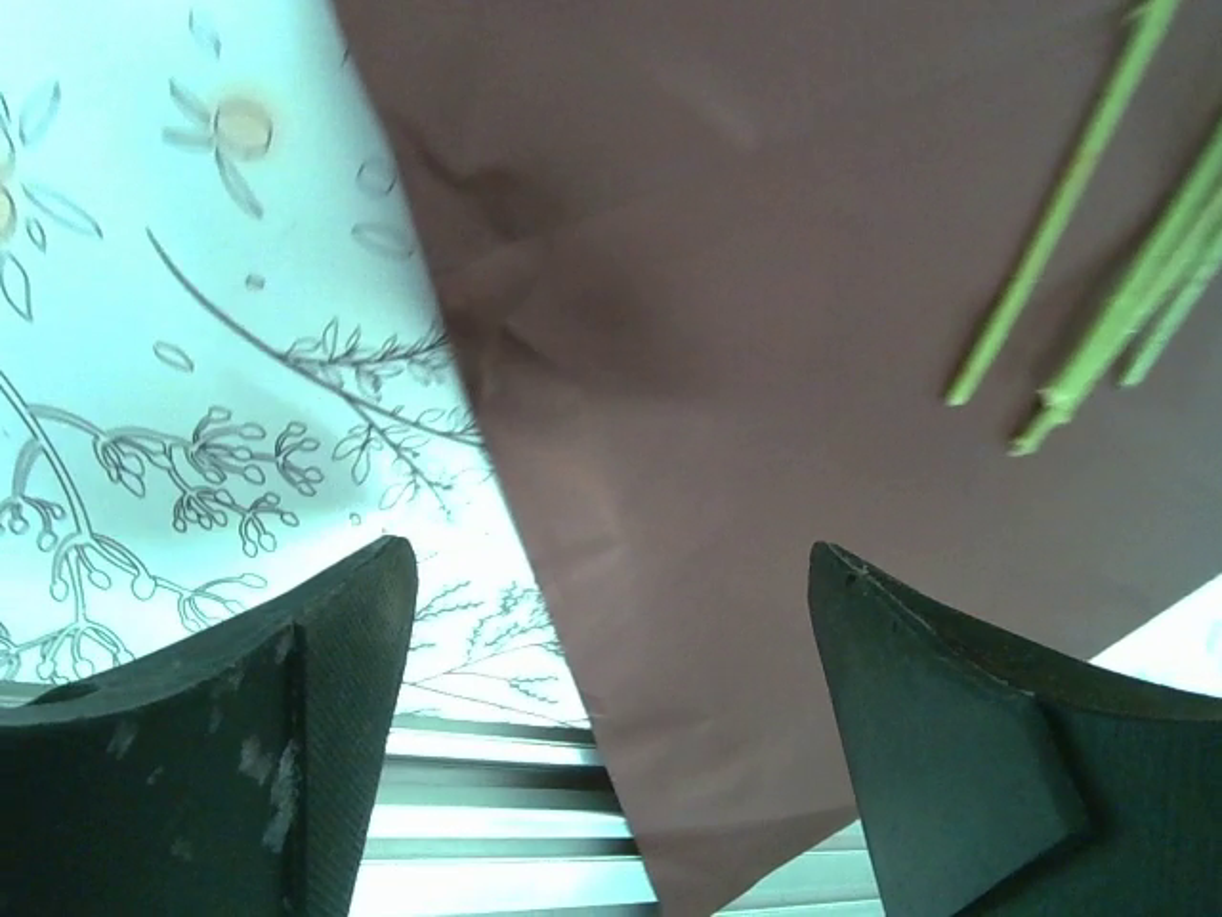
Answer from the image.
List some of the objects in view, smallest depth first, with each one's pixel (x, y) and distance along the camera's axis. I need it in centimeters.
brown paper sheet: [713, 277]; 17.6 cm
green plant stem: [1072, 195]; 21.5 cm
green plant stem: [1184, 224]; 23.9 cm
green plant stem: [1180, 306]; 25.3 cm

